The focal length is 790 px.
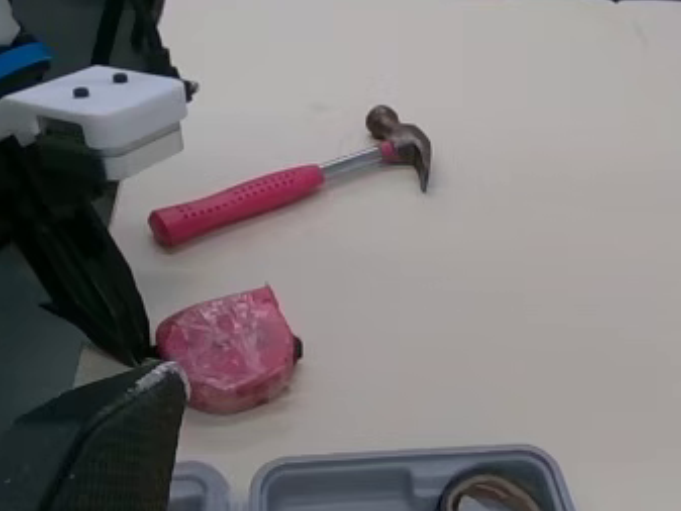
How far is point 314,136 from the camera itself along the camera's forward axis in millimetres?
514

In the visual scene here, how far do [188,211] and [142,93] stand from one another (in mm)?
134

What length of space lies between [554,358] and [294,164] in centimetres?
20.5

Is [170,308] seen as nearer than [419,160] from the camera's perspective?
Yes

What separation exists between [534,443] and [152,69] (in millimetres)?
242

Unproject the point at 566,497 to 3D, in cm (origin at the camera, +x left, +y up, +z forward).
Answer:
(-8.5, -9.1, 28.4)

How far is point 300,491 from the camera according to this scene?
296 mm

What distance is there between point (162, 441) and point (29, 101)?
23.4 cm

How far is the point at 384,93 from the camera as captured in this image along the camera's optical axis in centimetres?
56.0

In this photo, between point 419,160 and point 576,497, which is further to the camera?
point 419,160

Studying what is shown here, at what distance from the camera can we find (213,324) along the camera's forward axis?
0.356 metres

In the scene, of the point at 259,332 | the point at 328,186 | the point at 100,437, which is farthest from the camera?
the point at 328,186

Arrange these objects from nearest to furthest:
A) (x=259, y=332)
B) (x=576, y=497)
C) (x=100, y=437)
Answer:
(x=100, y=437) → (x=576, y=497) → (x=259, y=332)

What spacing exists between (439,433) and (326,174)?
192 millimetres

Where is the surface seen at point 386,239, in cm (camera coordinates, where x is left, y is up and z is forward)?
(-2.6, 0.8, 43.4)

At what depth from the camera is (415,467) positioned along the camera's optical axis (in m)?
0.298

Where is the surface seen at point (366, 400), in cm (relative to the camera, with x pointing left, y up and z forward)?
(-1.2, -6.5, 34.6)

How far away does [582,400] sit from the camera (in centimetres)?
34.7

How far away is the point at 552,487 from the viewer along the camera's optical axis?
0.290 m

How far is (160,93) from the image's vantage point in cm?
30.8

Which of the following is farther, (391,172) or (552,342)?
(391,172)

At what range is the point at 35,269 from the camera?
0.349 metres

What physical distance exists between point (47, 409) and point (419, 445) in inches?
10.37
